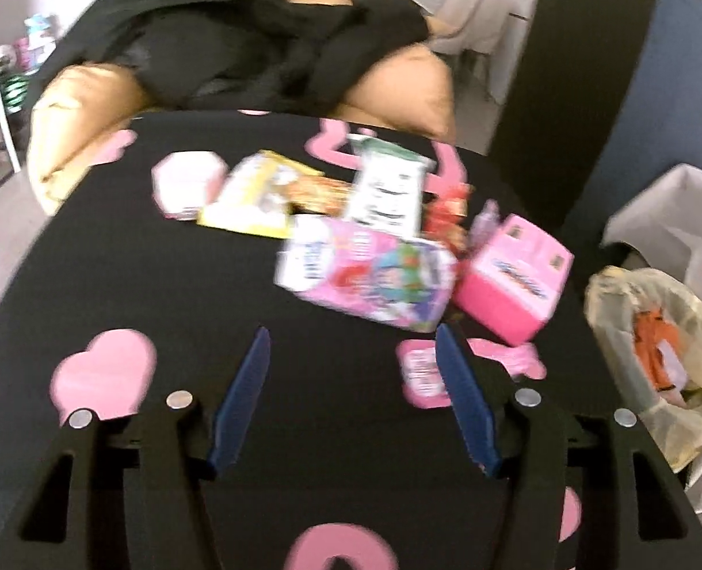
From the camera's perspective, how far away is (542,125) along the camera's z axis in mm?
583

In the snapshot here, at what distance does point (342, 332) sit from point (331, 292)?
2.9 cm

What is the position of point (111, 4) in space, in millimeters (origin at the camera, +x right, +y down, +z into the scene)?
(-418, -463, 350)

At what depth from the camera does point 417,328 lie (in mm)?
247

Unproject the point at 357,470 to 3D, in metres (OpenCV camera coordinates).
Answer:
(0.004, 0.107, 0.184)

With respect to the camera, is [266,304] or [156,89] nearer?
[266,304]

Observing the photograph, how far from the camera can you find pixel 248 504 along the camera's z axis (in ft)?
0.517

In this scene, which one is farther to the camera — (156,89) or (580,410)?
(156,89)

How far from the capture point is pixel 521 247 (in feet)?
0.901

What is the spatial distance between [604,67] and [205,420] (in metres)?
0.624

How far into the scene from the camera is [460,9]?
5.158ft

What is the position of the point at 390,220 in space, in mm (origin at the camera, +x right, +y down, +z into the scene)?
(29, -47, 251)

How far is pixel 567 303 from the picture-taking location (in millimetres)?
312

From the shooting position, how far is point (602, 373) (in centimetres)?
26.0

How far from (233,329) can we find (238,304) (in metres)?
0.021

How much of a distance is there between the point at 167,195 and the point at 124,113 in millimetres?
353

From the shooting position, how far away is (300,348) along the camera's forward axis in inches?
9.07

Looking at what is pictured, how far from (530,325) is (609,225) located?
0.399 meters

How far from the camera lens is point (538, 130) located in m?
0.603

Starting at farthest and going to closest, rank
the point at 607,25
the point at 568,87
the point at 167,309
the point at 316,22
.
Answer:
the point at 316,22
the point at 568,87
the point at 607,25
the point at 167,309

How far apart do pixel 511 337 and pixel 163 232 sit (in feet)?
0.980

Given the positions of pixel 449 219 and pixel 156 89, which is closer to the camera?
pixel 449 219

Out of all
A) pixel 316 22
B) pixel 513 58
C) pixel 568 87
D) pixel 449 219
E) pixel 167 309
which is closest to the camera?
pixel 167 309
